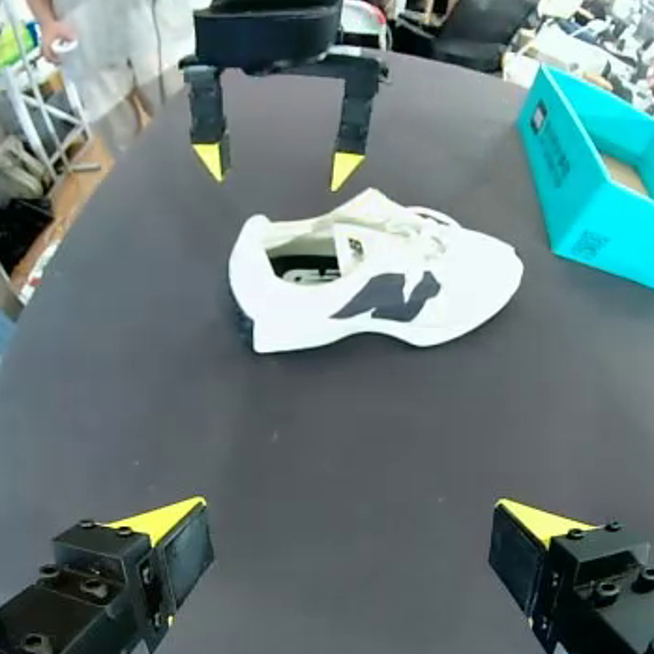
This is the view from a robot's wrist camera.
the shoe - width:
0.13 m.
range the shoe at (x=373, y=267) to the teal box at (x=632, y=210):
0.34 m.
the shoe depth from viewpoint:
0.30 m.
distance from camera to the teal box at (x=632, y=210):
0.35 m.
